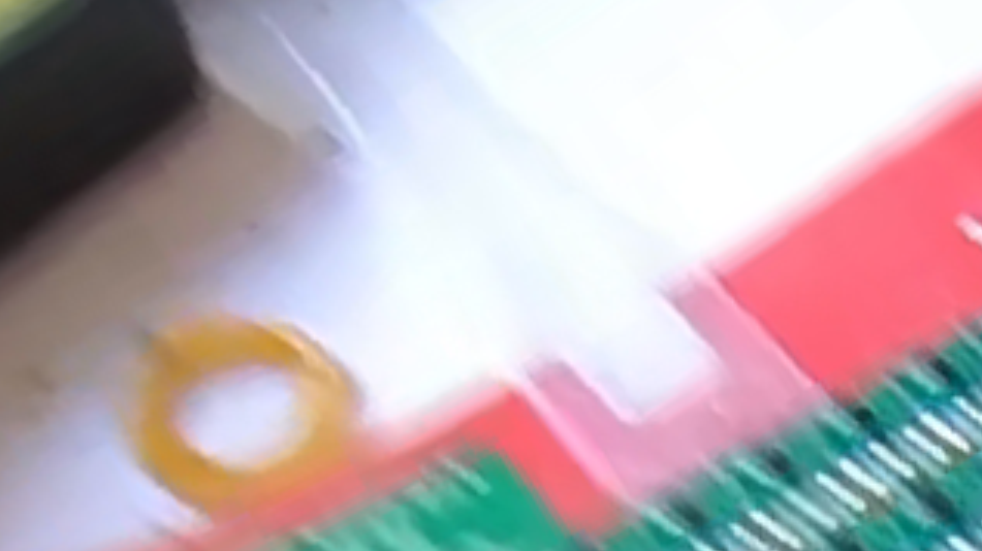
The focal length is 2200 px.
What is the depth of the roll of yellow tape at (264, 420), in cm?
19.0
